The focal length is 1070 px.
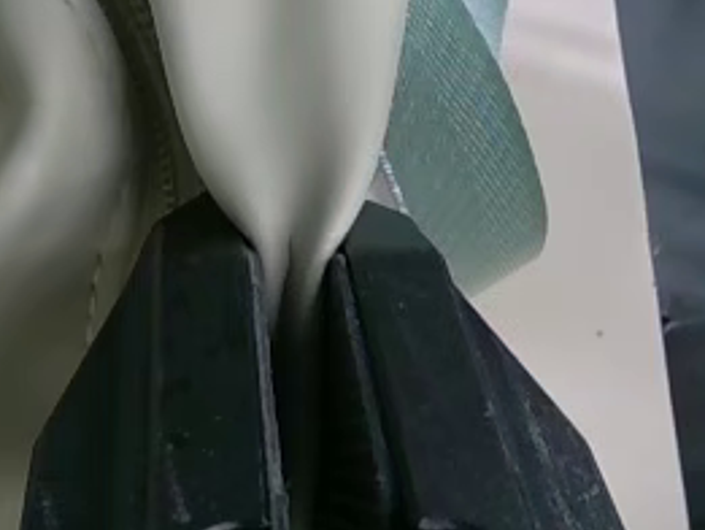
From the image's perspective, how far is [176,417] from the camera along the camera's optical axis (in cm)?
6.3

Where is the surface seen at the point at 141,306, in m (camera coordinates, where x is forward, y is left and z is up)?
(0.070, 0.014, -0.003)

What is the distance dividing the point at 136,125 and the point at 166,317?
3.0cm

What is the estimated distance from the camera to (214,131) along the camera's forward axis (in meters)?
0.080

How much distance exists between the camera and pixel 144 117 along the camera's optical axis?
9.3 centimetres

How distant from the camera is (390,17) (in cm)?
8.8

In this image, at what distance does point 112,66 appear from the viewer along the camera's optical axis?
0.092 metres

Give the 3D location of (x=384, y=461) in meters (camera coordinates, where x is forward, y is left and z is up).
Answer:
(0.066, -0.002, -0.011)

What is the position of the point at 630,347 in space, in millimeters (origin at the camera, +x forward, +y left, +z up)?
(258, -62, -18)

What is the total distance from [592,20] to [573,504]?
0.898ft

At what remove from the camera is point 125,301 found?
0.071m

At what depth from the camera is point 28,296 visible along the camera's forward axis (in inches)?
3.62

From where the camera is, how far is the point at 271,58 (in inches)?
3.24

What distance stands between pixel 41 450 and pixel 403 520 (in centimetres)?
2.2

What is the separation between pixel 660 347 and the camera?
260mm
